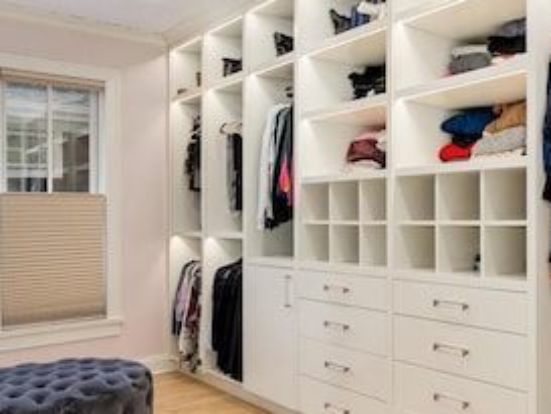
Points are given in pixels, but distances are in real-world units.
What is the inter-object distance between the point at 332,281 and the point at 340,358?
378 millimetres

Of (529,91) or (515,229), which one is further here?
(515,229)

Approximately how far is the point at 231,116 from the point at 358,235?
5.23 ft

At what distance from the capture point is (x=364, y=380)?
278cm

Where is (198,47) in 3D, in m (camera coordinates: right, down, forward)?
(-0.51, -1.17, 4.64)

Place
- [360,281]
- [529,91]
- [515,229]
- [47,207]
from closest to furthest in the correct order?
[529,91] < [515,229] < [360,281] < [47,207]

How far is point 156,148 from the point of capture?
4.90 meters

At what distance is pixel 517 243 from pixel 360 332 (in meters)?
0.88

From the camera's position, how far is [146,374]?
10.4 feet

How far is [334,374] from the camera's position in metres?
2.99

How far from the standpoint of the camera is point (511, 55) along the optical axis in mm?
2333

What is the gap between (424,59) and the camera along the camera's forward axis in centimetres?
267

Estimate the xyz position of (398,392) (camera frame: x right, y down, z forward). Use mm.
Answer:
(548, 819, 2567)

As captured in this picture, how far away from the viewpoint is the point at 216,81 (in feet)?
13.7

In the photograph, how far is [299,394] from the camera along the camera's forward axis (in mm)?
3240

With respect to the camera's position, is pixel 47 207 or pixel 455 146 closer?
pixel 455 146

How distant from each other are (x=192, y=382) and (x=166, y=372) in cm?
39

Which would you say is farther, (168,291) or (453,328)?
(168,291)

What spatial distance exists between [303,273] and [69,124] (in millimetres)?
2349

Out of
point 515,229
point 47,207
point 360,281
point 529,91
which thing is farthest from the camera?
point 47,207

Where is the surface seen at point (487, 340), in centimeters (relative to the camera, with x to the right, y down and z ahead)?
(80, 51, 214)

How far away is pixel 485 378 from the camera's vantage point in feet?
7.05

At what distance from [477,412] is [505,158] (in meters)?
0.99
